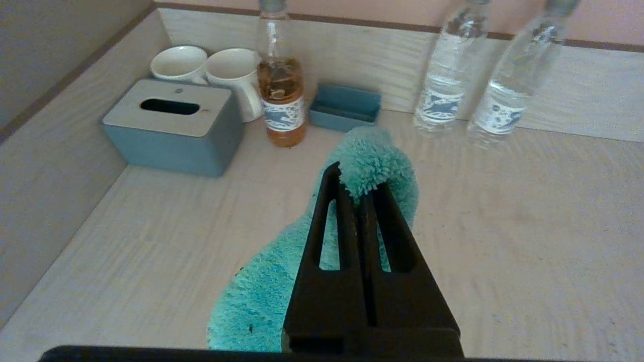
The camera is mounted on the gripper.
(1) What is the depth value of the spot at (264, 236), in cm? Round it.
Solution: approximately 48 cm
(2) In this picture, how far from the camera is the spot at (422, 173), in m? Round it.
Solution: approximately 0.56 m
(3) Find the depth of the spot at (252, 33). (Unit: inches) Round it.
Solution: approximately 23 in
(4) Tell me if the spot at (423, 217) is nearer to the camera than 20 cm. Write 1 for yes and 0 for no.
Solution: 0
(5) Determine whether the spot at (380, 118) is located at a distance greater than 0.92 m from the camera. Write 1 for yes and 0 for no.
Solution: 0
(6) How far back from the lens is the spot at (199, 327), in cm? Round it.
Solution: approximately 41 cm
